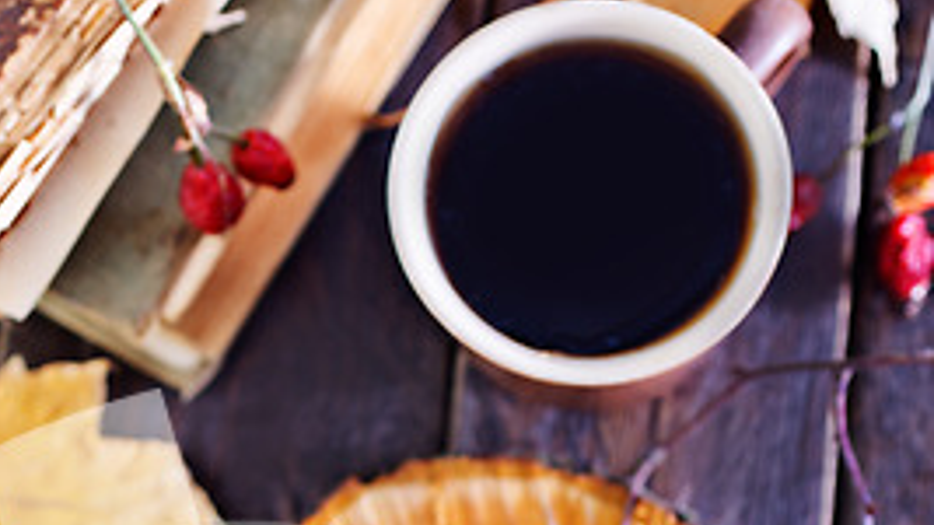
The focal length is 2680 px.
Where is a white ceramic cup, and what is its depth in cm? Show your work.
Position in the image: (669, 43)
Endpoints: (432, 313), (806, 19)
Size in pixels = √((806 − 432)² + (313 − 19)²) = 476 px
Actual size ≈ 10.3 cm
Depth = focal length × actual size / size in pixels = 2680 × 10.3 / 476 = 58.0 cm
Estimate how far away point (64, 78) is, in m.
0.572
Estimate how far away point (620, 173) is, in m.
0.591
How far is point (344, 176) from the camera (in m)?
0.647
